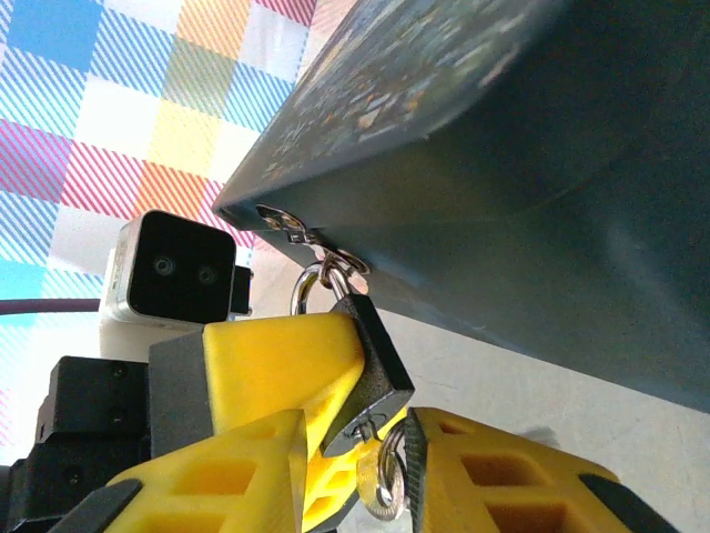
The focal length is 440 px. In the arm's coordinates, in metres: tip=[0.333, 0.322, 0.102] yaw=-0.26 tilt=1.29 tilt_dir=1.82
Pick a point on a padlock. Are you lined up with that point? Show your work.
Padlock: at (374, 372)
Where the gripper would land, going straight down: (612, 456)
Error right in the picture ≈ 0.003 m
Error up in the picture ≈ 0.013 m
Picture right, in the arm's axes = (cos(yaw), sin(yaw)) = (cos(-0.26), sin(-0.26)) = (0.966, -0.257)
Picture up, in the arm's axes = (-sin(yaw), cos(yaw)) = (0.257, 0.966)
Move = error right × picture right + error up × picture up = 0.003 × (0.966, -0.257) + 0.013 × (0.257, 0.966) = (0.006, 0.012) m
Goal = tip + move = (0.333, 0.322) + (0.006, 0.012) = (0.339, 0.334) m
Length of the move = √(0.006² + 0.012²) = 0.013 m
Lined up (within 0.02 m)? 0.013 < 0.02, so yes
